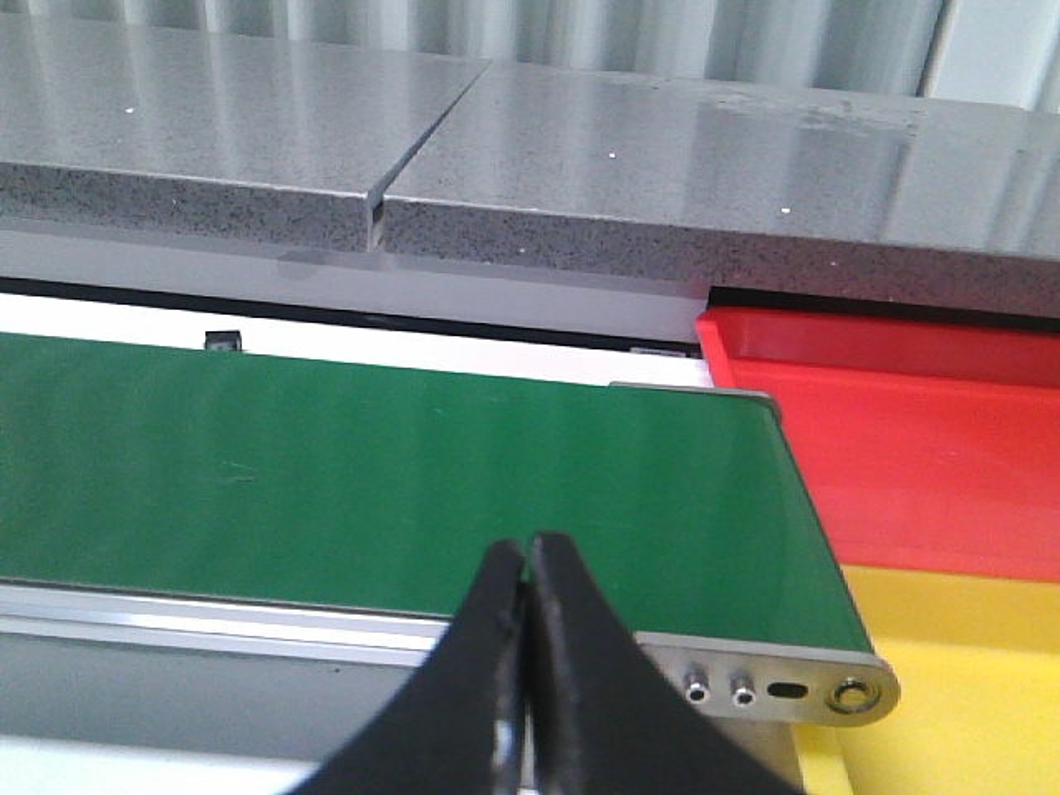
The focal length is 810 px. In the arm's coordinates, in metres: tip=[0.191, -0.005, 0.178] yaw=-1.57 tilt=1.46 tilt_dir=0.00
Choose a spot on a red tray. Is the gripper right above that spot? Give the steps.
Red tray: at (921, 426)
Spot straight below the gripper: below the image
Gap right in the image ~ 0.239 m
Gap up in the image ~ 0.342 m
Image right, in the arm's axes = (cos(yaw), sin(yaw)) = (cos(-1.57), sin(-1.57)) = (0.001, -1.000)
Image up, in the arm's axes = (-sin(yaw), cos(yaw)) = (1.000, 0.001)
Move = gap right * image right + gap up * image up = 0.239 * (0.001, -1.000) + 0.342 * (1.000, 0.001) = (0.342, -0.239) m
Goal = tip + move = (0.191, -0.005) + (0.342, -0.239) = (0.533, -0.244) m
Distance to move = sqrt(0.342**2 + (-0.239)**2) = 0.417 m
Lined up (within 0.02 m)? 0.417 >= 0.02, so no
